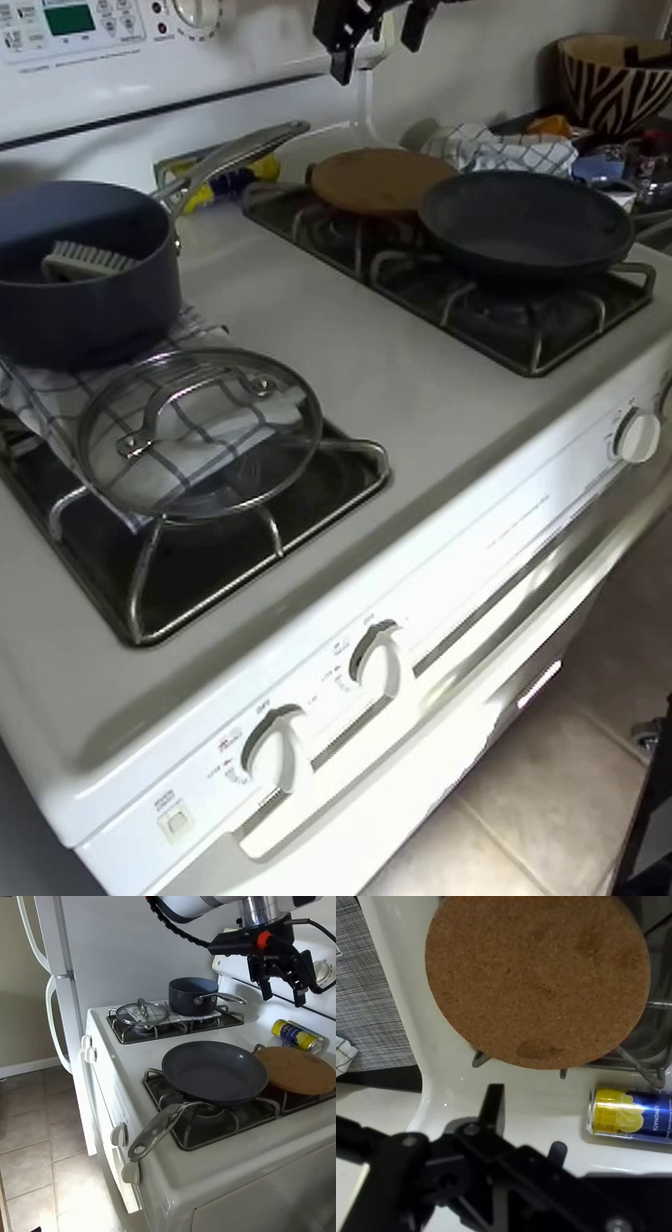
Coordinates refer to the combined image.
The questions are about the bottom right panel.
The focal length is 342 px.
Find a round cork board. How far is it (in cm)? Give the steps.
Position in the image: (537, 984)
Edge pixels: (428, 982), (649, 982)
Span in pixels = 649 - 428 = 221 px
Actual span ≈ 18.3 cm
Distance = focal length × actual span / span in pixels = 342 × 18.3 / 221 = 28.3 cm
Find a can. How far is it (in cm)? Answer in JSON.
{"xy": [638, 1116], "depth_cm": 36.9}
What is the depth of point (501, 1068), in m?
0.408
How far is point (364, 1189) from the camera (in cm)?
8.8
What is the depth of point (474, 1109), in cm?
45.4
